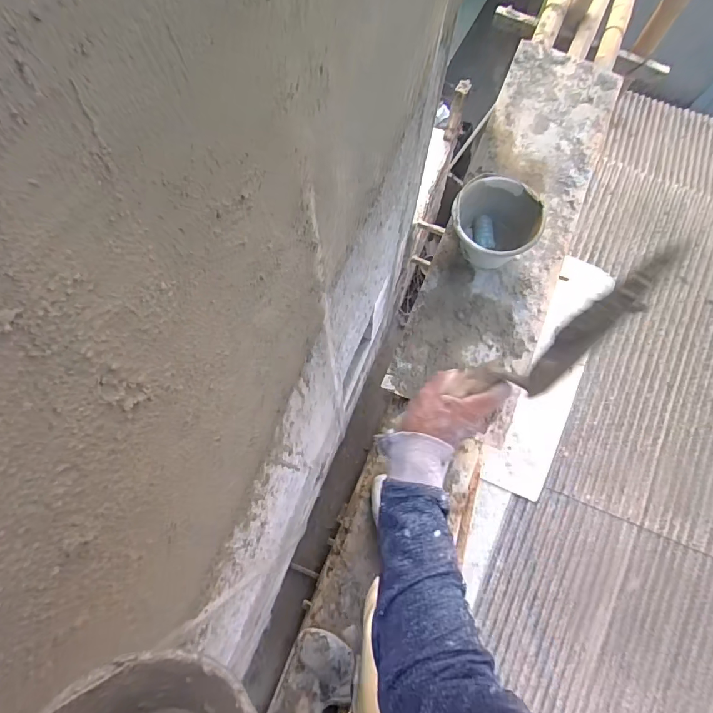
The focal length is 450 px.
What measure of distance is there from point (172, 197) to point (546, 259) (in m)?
1.193

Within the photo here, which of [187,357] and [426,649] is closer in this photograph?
[426,649]

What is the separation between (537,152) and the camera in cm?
145.2

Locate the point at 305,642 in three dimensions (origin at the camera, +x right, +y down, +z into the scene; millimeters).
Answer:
(-128, 716, 1117)

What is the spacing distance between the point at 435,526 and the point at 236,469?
0.853 metres

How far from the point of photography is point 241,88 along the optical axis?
0.562 metres

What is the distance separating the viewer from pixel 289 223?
34.61 inches

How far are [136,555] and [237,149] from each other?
0.678 m

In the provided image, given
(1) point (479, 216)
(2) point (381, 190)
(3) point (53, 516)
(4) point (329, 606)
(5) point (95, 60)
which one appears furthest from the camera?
(2) point (381, 190)

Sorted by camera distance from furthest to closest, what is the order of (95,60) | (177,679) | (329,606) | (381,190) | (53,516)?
(381,190) → (329,606) → (177,679) → (53,516) → (95,60)

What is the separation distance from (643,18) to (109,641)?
2328mm

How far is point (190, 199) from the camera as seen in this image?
0.543m

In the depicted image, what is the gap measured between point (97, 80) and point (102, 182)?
81mm

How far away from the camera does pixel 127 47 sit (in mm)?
375

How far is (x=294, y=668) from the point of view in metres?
1.131

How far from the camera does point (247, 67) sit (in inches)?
22.08

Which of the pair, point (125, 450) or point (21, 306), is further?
point (125, 450)

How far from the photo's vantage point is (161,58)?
41.7 centimetres

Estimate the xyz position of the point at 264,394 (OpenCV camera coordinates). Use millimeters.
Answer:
(-238, 100, 1161)

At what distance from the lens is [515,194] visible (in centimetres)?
126.3

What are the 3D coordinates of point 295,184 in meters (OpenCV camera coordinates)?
(-0.116, -0.325, 0.845)

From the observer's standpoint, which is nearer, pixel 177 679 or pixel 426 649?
pixel 426 649

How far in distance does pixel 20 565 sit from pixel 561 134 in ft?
5.628
